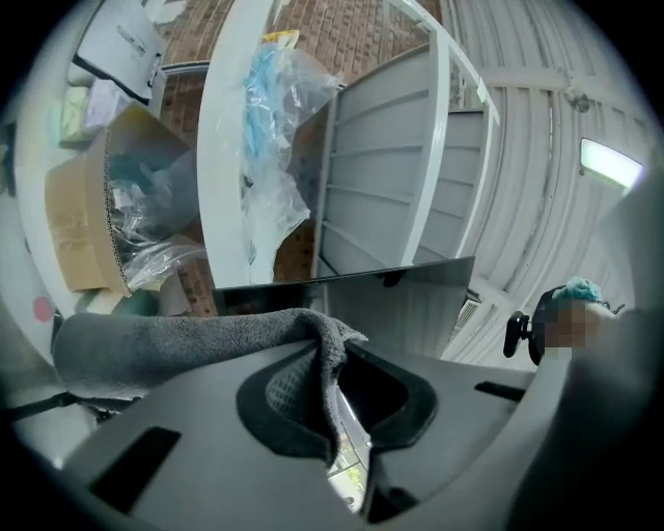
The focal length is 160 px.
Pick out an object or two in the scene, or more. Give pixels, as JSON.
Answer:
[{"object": "cardboard box", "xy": [89, 224]}, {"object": "cloth", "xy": [197, 337]}]

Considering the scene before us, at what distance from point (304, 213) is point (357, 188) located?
0.342 m

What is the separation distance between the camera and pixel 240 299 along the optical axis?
7.49 inches

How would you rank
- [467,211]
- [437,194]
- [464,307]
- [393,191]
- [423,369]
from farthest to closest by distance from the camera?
[464,307], [437,194], [467,211], [393,191], [423,369]

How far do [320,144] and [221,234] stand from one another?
0.849 m

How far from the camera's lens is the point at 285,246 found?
3.068ft

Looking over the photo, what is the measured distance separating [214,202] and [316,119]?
2.857 ft

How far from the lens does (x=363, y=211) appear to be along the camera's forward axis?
58.1 cm

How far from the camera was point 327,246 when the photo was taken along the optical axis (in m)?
0.901

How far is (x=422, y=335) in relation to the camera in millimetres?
400

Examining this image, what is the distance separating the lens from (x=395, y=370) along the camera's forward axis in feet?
0.184

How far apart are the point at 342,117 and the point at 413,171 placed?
542 millimetres

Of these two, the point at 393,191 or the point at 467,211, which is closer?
the point at 393,191

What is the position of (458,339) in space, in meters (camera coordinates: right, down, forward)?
(1.488, 0.894, 1.432)

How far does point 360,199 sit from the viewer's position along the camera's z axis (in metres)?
0.587

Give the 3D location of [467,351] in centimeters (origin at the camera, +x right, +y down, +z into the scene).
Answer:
(164.8, 106.0, 139.0)

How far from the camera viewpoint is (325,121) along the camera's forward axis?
2.279ft

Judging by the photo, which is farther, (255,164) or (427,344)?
(427,344)
